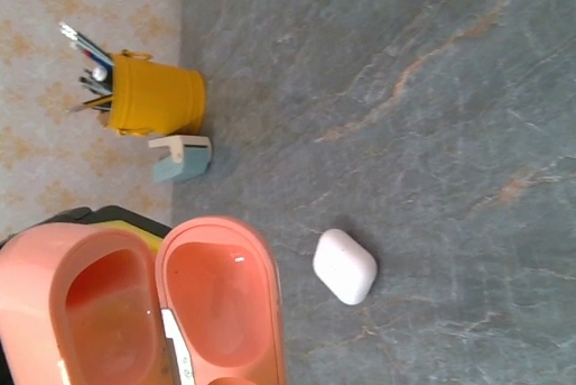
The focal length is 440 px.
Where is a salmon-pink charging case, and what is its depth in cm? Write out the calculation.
Position in the image: (109, 377)
Edge pixels: (13, 379), (278, 293)
Span in the image = sqrt((278 - 13)^2 + (379 - 293)^2) = 279 px
True span: about 5.2 cm
Depth = focal length * true span / span in the image = 440 * 5.2 / 279 = 8.2 cm
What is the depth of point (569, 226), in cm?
21.8
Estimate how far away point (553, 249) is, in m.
0.225
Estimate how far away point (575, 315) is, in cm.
21.7
